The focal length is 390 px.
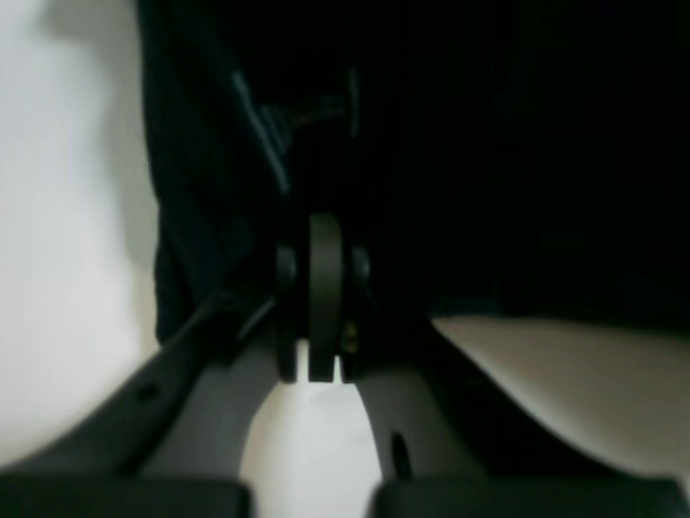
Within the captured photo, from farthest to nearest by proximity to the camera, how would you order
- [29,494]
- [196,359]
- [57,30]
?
[57,30] → [196,359] → [29,494]

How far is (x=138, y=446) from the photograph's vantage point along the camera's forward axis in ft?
0.164

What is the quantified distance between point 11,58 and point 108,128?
35mm

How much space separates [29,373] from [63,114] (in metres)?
0.089

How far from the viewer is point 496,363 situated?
0.136 m

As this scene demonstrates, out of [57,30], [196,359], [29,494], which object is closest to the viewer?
[29,494]

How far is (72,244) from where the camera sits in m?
0.118

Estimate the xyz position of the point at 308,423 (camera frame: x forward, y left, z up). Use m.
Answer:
(0.128, 0.012, -0.055)

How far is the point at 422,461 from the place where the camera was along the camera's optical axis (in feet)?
0.224

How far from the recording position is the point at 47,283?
0.121m

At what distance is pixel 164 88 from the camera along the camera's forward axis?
102 millimetres

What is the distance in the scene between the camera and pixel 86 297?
0.122m

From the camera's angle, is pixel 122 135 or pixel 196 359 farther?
pixel 122 135

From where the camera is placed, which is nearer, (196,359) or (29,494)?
(29,494)

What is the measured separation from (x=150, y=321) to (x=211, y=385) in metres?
0.070

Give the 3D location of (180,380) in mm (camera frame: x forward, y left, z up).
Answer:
(61, 27, -20)

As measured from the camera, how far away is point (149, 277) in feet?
0.393

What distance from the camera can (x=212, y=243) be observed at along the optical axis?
10.9cm

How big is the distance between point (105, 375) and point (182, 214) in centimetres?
6.6

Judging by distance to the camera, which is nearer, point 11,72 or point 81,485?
point 81,485

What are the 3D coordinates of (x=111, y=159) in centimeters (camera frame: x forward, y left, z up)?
(11.3, 7.1, 3.0)

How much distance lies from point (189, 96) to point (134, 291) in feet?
0.206

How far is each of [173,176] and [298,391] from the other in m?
0.076
